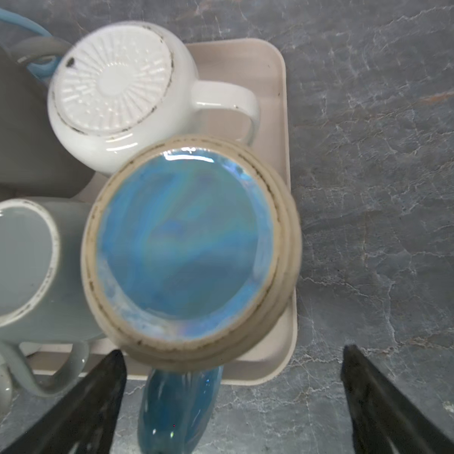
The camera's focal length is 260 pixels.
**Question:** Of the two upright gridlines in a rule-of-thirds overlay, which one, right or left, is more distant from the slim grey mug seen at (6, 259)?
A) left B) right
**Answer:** B) right

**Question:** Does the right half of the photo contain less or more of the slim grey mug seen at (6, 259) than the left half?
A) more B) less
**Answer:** B) less

